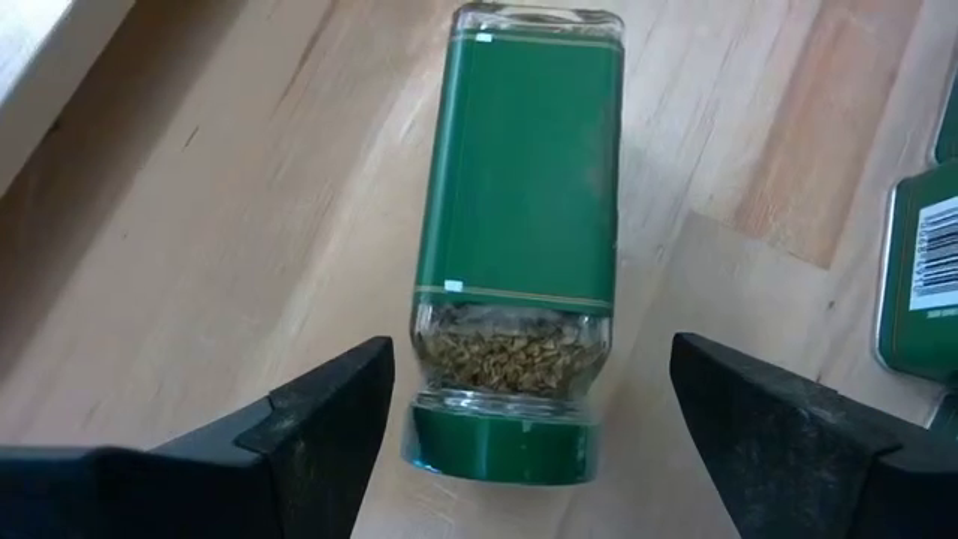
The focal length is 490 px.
### Operator check: the green-lidded spice jar at (916, 327) left or right of TCP?
right

